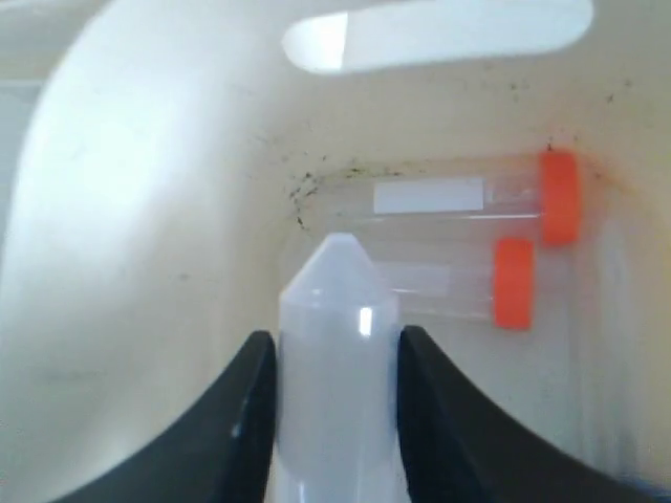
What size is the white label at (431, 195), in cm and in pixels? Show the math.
True span: about 4.8 cm
Opposite edges: (374, 197), (483, 194)
Apparent span = sqrt((483 - 374)^2 + (197 - 194)^2) = 109 px
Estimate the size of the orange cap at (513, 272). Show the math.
True span: about 3.8 cm
Opposite edges: (511, 328), (515, 238)
Apparent span = sqrt((515 - 511)^2 + (328 - 238)^2) = 90 px
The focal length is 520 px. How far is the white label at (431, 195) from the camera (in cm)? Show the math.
Depth = focal length * true span / apparent span = 520 * 4.8 / 109 = 22.9 cm
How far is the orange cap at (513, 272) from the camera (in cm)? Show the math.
Depth = focal length * true span / apparent span = 520 * 3.8 / 90 = 22.0 cm
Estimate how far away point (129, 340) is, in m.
0.16
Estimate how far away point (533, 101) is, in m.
0.17
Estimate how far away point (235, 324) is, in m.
0.22
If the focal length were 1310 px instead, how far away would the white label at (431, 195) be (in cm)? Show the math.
Depth = focal length * true span / apparent span = 1310 * 4.8 / 109 = 57.7 cm
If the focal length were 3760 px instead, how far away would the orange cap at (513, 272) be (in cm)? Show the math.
Depth = focal length * true span / apparent span = 3760 * 3.8 / 90 = 158.8 cm
